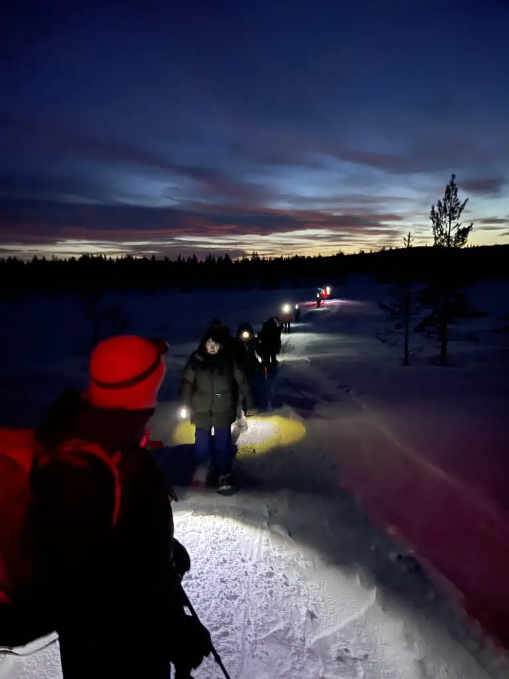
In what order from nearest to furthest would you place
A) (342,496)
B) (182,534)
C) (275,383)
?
(182,534)
(342,496)
(275,383)

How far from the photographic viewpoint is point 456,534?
4738 mm

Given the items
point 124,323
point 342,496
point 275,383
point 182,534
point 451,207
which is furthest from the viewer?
point 124,323

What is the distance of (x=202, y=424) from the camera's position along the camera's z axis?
6.04m

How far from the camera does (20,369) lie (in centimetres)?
1689

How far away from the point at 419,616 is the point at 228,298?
2189 inches

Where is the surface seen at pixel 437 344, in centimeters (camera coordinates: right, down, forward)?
(882, 24, 2267)

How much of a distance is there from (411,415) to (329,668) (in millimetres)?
6520

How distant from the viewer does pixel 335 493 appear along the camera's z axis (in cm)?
568

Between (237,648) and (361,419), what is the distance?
6002 millimetres

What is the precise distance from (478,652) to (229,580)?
74.7 inches

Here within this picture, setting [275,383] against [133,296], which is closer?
[275,383]

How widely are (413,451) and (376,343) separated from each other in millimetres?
16286

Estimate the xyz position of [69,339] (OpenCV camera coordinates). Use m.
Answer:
(-11.06, 0.02, 28.20)

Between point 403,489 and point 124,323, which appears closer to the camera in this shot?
point 403,489

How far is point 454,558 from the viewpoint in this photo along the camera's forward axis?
434 centimetres

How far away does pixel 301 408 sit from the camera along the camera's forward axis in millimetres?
9648

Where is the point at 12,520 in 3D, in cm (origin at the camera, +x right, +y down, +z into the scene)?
(-69, 52, 134)

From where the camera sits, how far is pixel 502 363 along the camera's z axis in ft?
52.0

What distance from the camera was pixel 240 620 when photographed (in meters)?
3.49

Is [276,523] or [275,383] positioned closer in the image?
[276,523]

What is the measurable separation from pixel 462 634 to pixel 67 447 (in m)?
3.45

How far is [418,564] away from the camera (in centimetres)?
424
